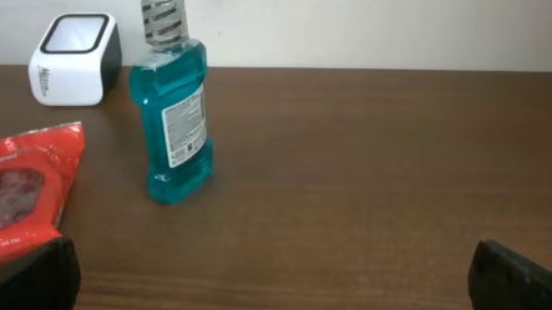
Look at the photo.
Question: how far forward along the gripper's axis is the blue bottle relative to the finger tips
Answer: Approx. 21.4 centimetres

Question: Does reaching the blue bottle mean moving the hand left or right?
Answer: Left

